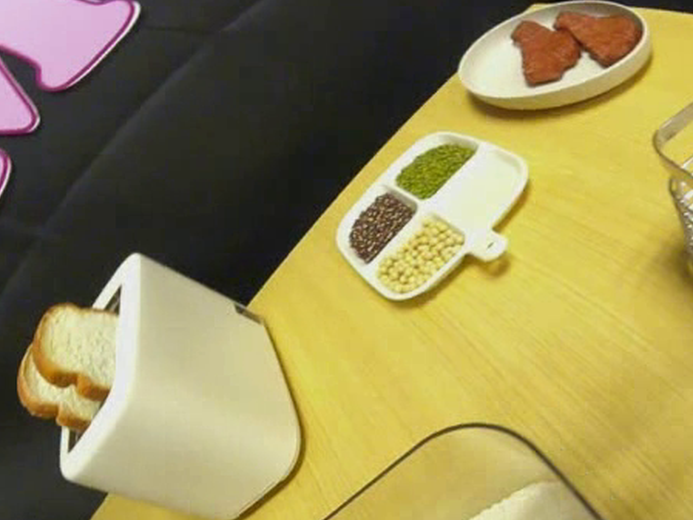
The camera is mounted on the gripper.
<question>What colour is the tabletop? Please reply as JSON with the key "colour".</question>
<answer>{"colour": "yellow"}</answer>
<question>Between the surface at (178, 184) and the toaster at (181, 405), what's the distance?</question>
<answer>350 mm</answer>
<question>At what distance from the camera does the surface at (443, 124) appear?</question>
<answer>504 mm</answer>
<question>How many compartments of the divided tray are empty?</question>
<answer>Just one</answer>
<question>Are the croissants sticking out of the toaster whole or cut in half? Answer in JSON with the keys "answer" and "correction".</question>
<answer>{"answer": null, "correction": "There are no croissants in the toaster; it holds slices of bread."}</answer>
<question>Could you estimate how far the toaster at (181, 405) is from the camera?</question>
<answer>287 mm</answer>
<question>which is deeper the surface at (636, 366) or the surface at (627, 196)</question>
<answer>the surface at (627, 196)</answer>
